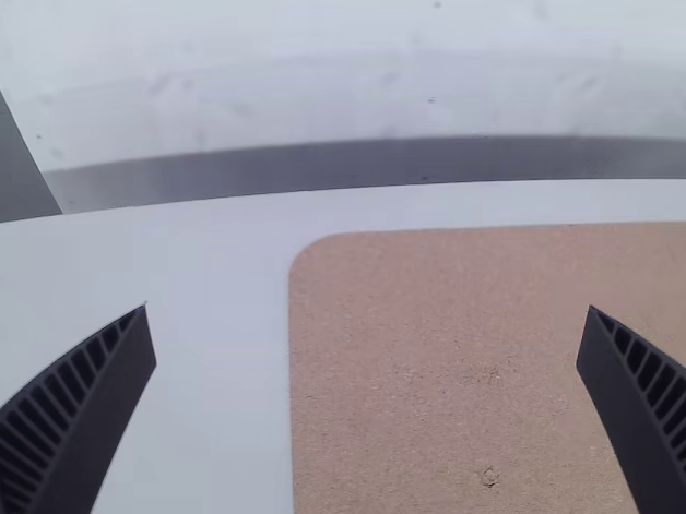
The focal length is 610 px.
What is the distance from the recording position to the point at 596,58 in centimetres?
67.0

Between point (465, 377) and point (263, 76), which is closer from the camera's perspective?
point (465, 377)

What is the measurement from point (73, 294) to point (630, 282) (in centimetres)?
42.9

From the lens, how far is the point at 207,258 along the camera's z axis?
439 millimetres

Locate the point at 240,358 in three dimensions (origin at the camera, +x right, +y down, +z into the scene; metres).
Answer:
(-0.068, 0.067, 0.393)

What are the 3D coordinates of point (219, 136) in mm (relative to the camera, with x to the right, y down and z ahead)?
(-167, -160, 778)

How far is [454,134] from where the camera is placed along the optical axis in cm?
78.6

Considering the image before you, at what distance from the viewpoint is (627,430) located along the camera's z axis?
0.330ft

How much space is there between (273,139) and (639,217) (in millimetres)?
495

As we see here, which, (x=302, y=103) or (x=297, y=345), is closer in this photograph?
(x=297, y=345)

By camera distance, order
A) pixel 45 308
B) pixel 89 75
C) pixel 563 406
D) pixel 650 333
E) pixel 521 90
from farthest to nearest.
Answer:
pixel 521 90, pixel 89 75, pixel 45 308, pixel 650 333, pixel 563 406

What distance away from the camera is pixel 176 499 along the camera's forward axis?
33.9 centimetres

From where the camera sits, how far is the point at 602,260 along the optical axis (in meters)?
0.423

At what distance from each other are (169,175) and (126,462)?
551mm

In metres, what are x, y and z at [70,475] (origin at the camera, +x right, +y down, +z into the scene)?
(-0.046, 0.036, 0.084)

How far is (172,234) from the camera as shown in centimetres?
45.4

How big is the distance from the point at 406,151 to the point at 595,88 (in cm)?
27.8

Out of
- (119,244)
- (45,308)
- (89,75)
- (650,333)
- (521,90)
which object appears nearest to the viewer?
(650,333)

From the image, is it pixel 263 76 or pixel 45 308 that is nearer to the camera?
pixel 45 308

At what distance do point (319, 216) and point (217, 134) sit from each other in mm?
375

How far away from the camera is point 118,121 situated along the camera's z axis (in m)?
0.741

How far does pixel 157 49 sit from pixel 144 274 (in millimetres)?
349

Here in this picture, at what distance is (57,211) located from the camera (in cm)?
88.2
